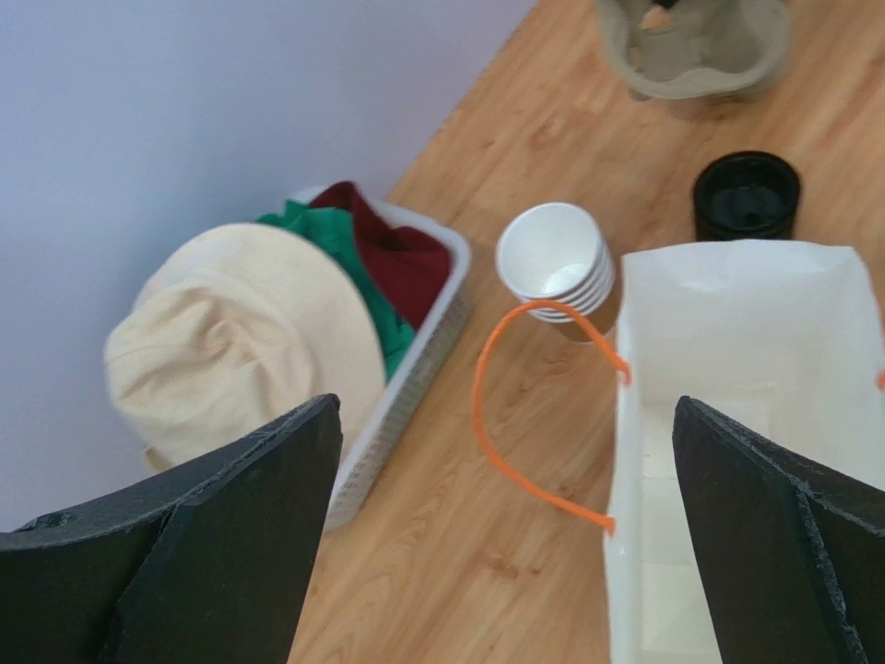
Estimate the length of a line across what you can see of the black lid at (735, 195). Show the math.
True span ≈ 8.7 cm
Edge pixels: (692, 195), (799, 195)
Apparent span = 799 - 692 = 107 px
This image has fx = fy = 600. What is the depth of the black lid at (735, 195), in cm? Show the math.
Distance from the camera = focal length × true span / apparent span = 600 × 8.7 / 107 = 48.8 cm
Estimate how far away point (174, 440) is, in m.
0.497
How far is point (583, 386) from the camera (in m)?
0.595
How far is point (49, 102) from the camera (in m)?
0.485
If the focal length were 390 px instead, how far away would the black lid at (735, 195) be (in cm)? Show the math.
Distance from the camera = focal length × true span / apparent span = 390 × 8.7 / 107 = 31.7 cm
